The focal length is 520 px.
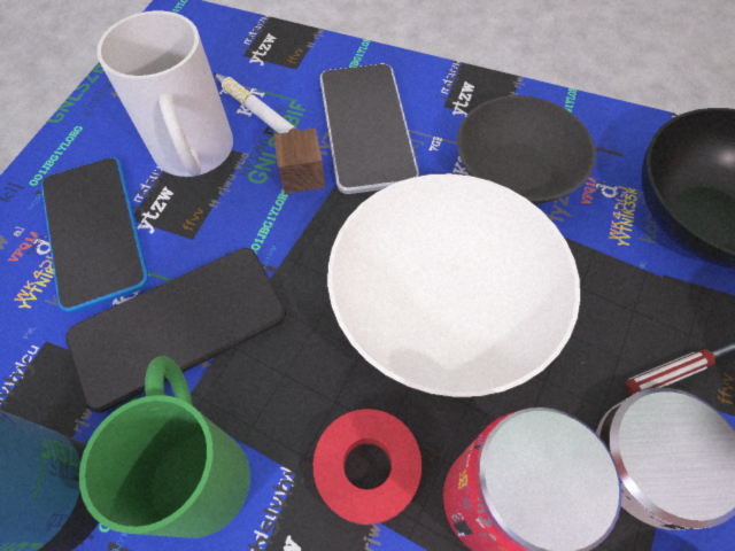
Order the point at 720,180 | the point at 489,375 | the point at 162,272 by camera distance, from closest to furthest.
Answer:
1. the point at 489,375
2. the point at 162,272
3. the point at 720,180

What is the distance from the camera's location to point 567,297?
0.365 metres

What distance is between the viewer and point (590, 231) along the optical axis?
17.56 inches

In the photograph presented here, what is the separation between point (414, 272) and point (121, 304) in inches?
9.10

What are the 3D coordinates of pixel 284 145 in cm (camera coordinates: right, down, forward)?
(-7.1, -11.1, 44.5)

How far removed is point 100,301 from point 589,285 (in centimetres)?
39.0

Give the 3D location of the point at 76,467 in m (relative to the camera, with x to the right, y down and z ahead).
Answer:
(-0.176, 0.116, 0.315)

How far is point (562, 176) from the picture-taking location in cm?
46.1

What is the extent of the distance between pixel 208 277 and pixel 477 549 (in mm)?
273

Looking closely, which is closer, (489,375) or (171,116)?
(489,375)

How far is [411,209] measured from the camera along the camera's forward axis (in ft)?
1.374

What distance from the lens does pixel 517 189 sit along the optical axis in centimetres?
46.2

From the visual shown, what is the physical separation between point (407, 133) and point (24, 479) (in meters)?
0.386

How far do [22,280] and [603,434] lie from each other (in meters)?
0.458

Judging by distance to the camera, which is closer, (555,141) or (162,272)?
(162,272)

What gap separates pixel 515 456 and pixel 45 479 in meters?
0.247

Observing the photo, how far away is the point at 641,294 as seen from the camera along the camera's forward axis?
16.38 inches

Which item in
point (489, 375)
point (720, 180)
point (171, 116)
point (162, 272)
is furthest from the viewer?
point (720, 180)

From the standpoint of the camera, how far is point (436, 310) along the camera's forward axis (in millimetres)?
406

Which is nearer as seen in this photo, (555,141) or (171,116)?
(171,116)

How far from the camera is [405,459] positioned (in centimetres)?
34.1

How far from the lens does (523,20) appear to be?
160.0 cm

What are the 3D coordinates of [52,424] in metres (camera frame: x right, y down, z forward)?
(-0.225, 0.106, 0.373)
